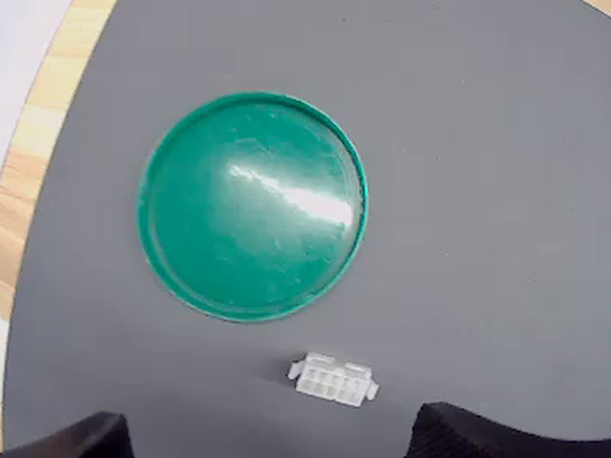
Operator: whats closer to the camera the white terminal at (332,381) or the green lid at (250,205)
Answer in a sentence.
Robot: Comparing how far the white terminal at (332,381) and the green lid at (250,205) are from the camera, the nearer is the white terminal.
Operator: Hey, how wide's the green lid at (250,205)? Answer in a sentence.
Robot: The estimated width of the green lid at (250,205) is 88 mm.
